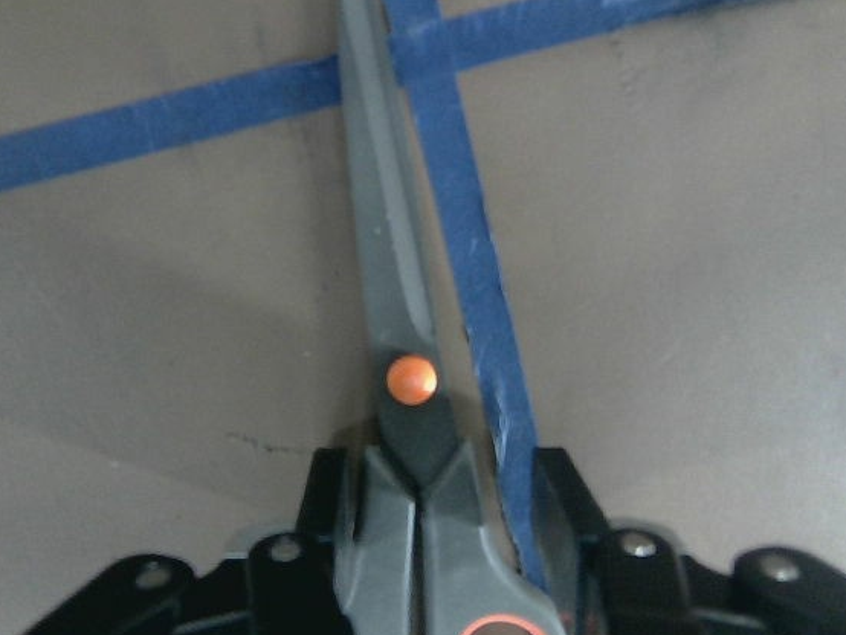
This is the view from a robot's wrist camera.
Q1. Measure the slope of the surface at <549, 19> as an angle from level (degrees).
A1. 1

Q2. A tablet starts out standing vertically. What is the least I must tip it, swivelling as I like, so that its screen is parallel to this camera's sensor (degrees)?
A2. 76

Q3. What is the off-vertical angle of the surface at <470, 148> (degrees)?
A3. 90

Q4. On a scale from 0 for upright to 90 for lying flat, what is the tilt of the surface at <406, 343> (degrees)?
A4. 78

